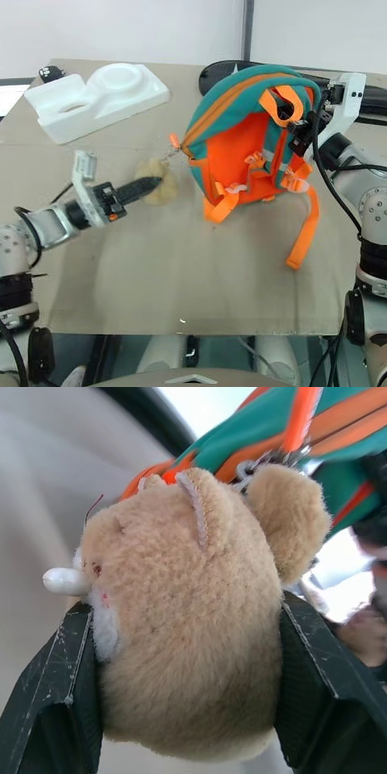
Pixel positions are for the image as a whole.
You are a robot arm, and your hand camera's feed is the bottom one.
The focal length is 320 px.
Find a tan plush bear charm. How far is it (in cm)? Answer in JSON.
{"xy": [199, 621], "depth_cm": 7.0}
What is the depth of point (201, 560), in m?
0.07
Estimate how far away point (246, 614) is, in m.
0.07
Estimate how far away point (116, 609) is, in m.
0.07
